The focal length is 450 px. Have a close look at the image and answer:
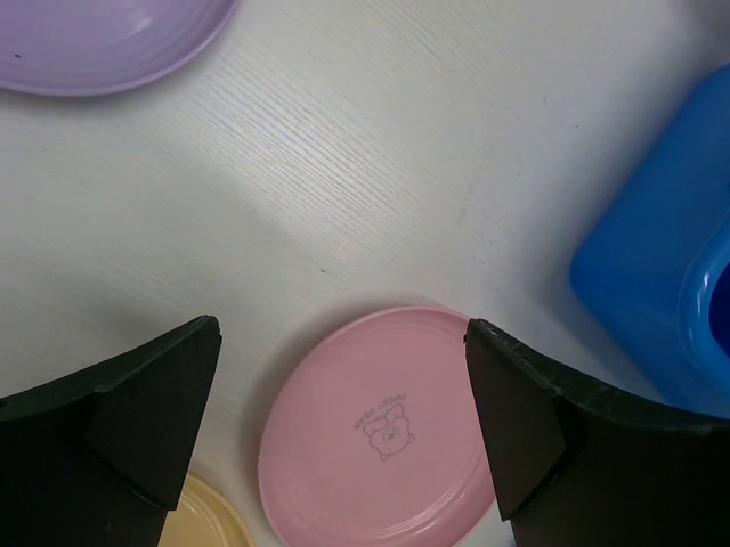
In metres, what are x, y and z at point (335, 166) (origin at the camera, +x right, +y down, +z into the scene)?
(-0.013, -0.072, 0.290)

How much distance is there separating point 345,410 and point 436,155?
7.47 inches

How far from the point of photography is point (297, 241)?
288 mm

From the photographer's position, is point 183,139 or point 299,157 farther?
point 299,157

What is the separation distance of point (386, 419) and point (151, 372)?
0.806 feet

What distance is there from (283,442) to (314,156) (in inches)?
7.42

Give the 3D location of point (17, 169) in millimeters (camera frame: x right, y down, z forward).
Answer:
(-176, -57, 230)

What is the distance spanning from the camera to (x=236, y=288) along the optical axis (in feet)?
0.912

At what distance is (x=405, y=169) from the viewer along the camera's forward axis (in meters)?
0.308

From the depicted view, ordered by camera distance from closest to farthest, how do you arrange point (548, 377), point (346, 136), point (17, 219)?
point (548, 377) → point (17, 219) → point (346, 136)

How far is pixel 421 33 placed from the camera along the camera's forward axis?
0.980 ft

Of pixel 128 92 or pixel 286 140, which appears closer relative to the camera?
pixel 128 92

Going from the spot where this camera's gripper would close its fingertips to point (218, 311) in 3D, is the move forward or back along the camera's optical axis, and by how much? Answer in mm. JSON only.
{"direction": "forward", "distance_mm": 126}

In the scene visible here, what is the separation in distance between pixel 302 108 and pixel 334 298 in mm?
123

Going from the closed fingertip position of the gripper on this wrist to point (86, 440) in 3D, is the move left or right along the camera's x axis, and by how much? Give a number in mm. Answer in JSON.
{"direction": "left", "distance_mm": 43}

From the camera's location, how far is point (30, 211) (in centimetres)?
23.5

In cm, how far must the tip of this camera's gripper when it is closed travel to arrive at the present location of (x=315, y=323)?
15.2

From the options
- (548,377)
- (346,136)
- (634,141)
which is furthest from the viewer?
(634,141)

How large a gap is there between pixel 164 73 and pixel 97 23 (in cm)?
4.3

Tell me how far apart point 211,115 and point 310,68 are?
6.8 centimetres

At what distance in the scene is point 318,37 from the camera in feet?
0.903

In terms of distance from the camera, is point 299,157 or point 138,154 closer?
point 138,154

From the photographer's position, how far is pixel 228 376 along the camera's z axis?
283 mm

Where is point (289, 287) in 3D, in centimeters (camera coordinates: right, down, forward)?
(-4.3, 0.6, 29.0)

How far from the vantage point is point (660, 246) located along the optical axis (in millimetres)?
296

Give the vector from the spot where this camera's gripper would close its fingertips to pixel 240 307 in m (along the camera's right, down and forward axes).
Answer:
(-0.067, 0.002, 0.131)

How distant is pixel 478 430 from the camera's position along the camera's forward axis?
353 mm
